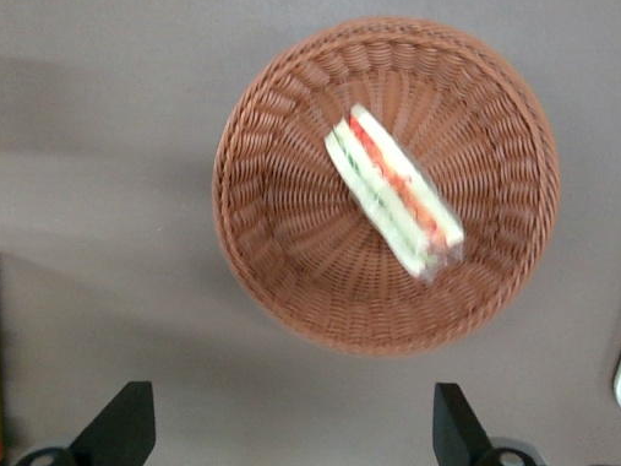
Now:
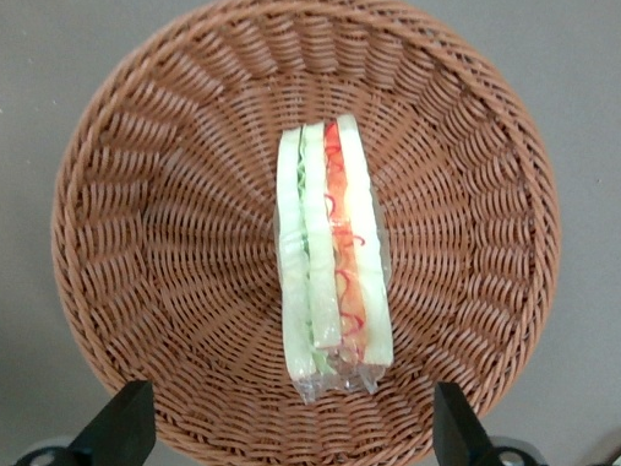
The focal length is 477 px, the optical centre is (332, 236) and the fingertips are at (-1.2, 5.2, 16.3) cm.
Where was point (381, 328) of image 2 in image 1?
[448, 223]
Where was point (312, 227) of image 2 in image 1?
[377, 188]
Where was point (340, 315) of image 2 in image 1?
[421, 229]
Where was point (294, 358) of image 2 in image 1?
[409, 265]
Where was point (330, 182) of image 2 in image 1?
[370, 155]
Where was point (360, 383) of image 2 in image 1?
[453, 259]
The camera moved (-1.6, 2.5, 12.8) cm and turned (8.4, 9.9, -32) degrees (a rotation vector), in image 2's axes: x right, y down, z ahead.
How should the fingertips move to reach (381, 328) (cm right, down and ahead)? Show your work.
Same point in image 1: (448, 223)
Lens distortion: small
Without the rotation = (448, 223) rotated by (-8.4, -9.9, 32) degrees = (339, 330)
Disparity in x = 339 - 381 = -42 px
Pixels from centre = 339 - 332 = 7 px
Depth = (focal length * move right - pixels from centre * move ahead) / disparity = (477 * (-1.6) - 7 * 12.8) / (-42) = (-763.2 - 89.6) / (-42) = -852.8 / (-42) = 20.3 cm
Right of the camera = (x - centre x) * depth / focal length = (381 - 332) * 20.3 / 477 = 2.1 cm
Down from the camera = (y - centre y) * depth / focal length = (328 - 236) * 20.3 / 477 = 3.9 cm
From the fingertips = (right, down, depth) - fingertips = (2.1, 3.9, 20.3) - (-1.2, 5.2, 16.3) = (3.3, -1.3, 4.0) cm
Is that point where the fingertips would close? no
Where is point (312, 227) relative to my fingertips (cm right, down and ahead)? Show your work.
Same point in image 1: (377, 188)
Lens distortion: small
Without the rotation = (377, 188) rotated by (-8.4, -9.9, 32) degrees = (298, 263)
Disparity in y = 263 - 227 = 36 px
Pixels from centre = 263 - 236 = 27 px
Depth = (focal length * move down - pixels from centre * move ahead) / disparity = (477 * 2.5 - 27 * 12.8) / 36 = (1192.5 - 345.6) / 36 = 846.9 / 36 = 23.5 cm
Right of the camera = (x - centre x) * depth / focal length = (312 - 332) * 23.5 / 477 = -1.0 cm
Down from the camera = (y - centre y) * depth / focal length = (227 - 236) * 23.5 / 477 = -0.4 cm
From the fingertips = (right, down, depth) - fingertips = (-1.0, -0.4, 23.5) - (-1.2, 5.2, 16.3) = (0.2, -5.6, 7.2) cm
Is that point where the fingertips would close? no
